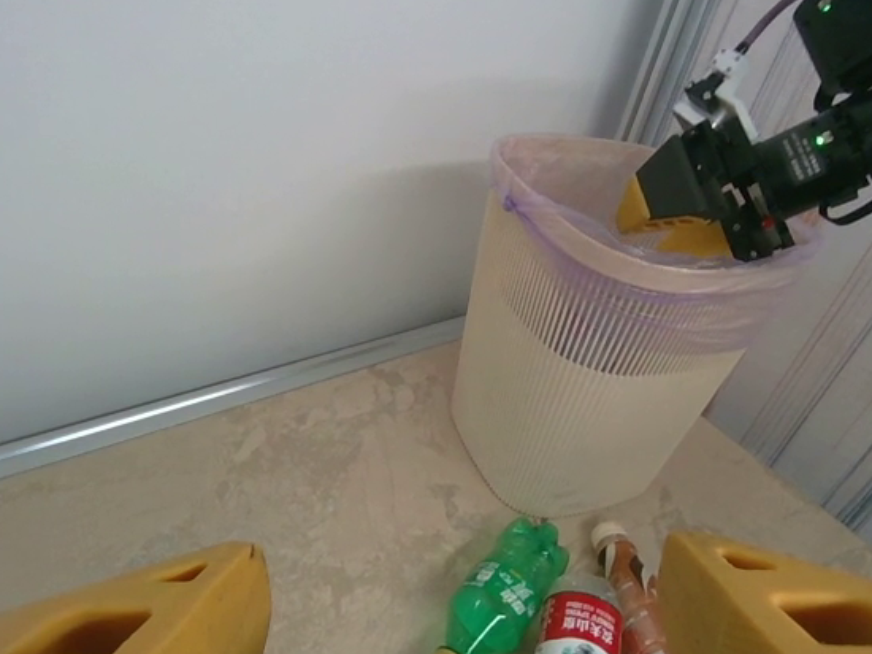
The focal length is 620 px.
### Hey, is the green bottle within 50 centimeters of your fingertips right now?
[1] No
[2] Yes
2

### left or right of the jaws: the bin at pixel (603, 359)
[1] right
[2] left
1

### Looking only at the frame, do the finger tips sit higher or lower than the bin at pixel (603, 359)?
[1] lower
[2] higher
1

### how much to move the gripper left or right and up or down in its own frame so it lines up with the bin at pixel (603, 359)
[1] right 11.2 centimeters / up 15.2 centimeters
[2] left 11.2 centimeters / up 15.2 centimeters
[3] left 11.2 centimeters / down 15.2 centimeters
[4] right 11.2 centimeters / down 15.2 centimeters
4

